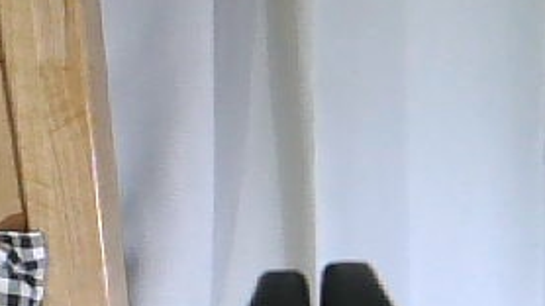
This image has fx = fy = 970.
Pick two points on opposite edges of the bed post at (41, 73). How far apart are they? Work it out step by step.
Actual size: about 7.2 cm
Edges: (7, 77), (102, 66)
Size in pixels = sqrt((102 - 7)^2 + (77 - 66)^2) = 96 px
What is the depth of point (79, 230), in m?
0.777
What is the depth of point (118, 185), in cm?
87.2
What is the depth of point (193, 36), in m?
0.856
